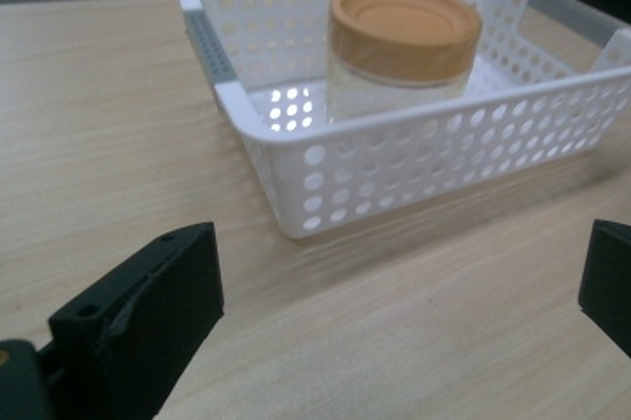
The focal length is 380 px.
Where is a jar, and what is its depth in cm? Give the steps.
Position in the image: (404, 60)
Opposite edges: (328, 60), (474, 60)
Apparent span = 474 − 328 = 146 px
Actual span ≈ 7.3 cm
Distance from the camera = focal length × actual span / apparent span = 380 × 7.3 / 146 = 19.0 cm
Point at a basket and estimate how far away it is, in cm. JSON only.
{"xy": [447, 167], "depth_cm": 20.5}
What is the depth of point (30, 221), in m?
0.19
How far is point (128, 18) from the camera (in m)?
0.35
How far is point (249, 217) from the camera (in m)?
0.21
